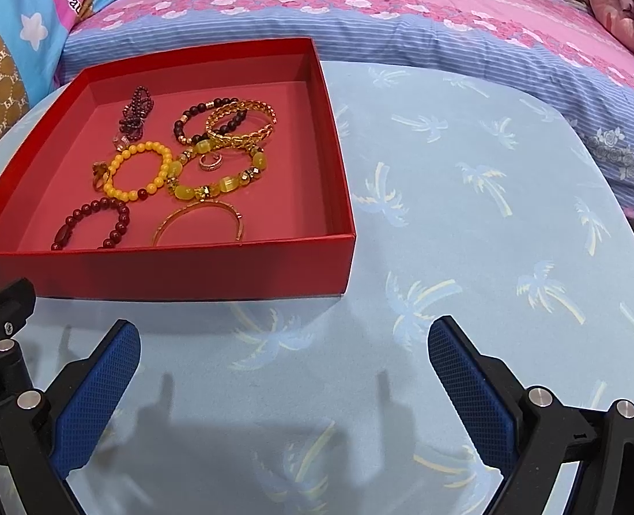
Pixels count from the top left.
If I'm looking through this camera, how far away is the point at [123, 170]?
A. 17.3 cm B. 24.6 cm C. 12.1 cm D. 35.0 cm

B

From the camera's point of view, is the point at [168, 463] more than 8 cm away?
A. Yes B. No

A

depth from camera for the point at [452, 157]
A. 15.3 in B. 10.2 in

B

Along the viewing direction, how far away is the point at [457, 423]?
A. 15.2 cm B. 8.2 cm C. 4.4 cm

A

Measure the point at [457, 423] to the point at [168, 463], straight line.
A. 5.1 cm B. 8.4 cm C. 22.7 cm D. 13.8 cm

D

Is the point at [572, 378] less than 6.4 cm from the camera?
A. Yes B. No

B

